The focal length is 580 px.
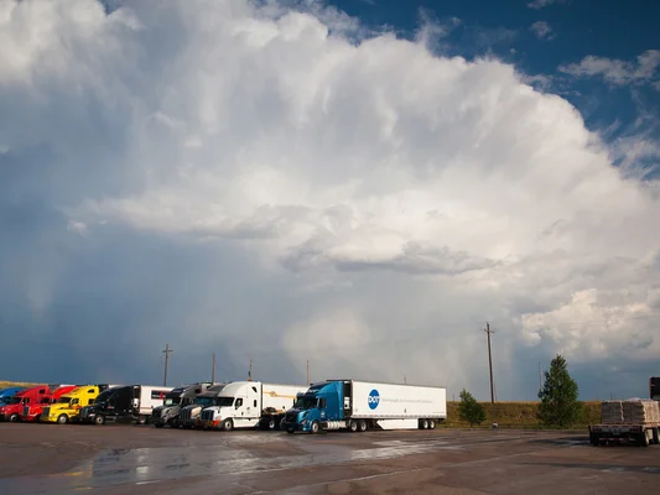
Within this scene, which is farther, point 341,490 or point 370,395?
point 370,395

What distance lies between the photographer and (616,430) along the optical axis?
2974 centimetres

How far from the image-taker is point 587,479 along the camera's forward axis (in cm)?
1688

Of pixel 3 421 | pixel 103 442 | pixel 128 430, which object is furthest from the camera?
pixel 3 421

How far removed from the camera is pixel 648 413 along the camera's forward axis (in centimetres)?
3038

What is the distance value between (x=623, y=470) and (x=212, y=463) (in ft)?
45.2

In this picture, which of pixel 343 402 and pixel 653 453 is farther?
pixel 343 402

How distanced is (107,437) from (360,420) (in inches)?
750

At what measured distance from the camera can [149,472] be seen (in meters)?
17.7

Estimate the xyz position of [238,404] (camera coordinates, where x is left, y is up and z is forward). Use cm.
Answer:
(677, -1162, 4326)

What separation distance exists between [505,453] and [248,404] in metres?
23.0

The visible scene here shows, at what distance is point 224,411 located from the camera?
42612mm

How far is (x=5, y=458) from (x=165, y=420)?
27074 mm

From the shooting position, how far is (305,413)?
40.3m

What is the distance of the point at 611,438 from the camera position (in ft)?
99.1

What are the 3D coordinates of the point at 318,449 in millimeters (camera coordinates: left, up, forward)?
(503, -9199, 26467)

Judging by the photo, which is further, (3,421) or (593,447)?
(3,421)

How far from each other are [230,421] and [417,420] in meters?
16.7

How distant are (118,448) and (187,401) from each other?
23.1m

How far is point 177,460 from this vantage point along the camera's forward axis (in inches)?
820

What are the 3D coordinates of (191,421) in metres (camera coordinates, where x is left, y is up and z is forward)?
(10.32, -12.99, 43.58)

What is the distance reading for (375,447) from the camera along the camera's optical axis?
28372 millimetres

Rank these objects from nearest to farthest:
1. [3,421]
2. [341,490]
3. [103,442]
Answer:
[341,490], [103,442], [3,421]
